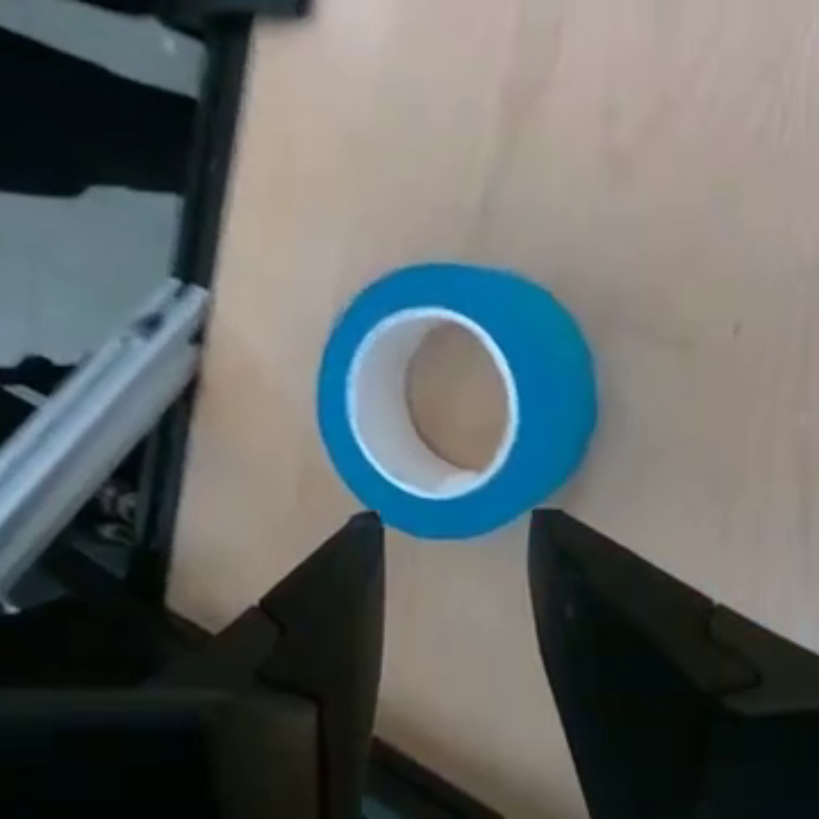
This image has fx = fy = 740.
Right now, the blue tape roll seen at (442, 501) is 5.2 centimeters from the gripper tips.
